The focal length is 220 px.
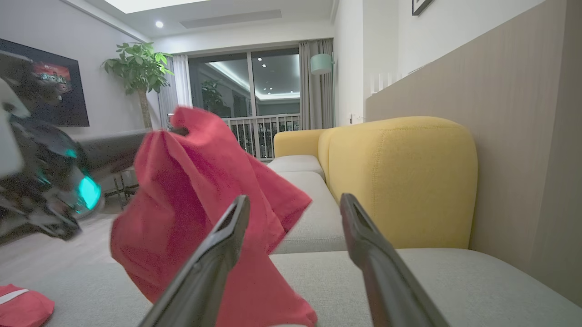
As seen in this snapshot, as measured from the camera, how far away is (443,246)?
2.052 ft

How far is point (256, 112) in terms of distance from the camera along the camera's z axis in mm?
4164

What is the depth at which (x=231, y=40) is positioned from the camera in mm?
3665

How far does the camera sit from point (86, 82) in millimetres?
2548

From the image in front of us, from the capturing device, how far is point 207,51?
3793 millimetres

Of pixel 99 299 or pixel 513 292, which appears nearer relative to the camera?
pixel 513 292

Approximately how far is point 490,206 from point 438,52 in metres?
1.07

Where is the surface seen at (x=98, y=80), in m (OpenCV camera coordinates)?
(-2.417, -1.271, 2.715)

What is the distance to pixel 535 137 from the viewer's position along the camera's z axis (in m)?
0.45

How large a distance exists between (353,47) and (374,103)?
0.94 meters

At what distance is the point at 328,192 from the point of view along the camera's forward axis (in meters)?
1.14

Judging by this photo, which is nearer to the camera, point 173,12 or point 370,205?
point 370,205

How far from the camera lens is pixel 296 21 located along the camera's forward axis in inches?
138.43

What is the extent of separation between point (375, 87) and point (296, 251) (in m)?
1.62

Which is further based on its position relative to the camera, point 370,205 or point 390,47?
point 390,47

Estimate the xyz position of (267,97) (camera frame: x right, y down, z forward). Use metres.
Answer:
(-0.444, -1.535, 4.090)

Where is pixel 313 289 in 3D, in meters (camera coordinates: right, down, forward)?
(0.037, 0.185, 0.381)

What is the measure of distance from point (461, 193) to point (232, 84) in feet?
14.02

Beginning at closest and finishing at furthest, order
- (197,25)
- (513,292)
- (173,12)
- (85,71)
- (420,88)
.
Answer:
(513,292)
(420,88)
(85,71)
(173,12)
(197,25)

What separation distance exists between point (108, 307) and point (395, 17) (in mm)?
2300

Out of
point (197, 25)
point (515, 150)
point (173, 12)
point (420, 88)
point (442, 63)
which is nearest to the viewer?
point (515, 150)

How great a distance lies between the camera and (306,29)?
354.8cm

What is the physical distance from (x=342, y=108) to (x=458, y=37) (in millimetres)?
1887
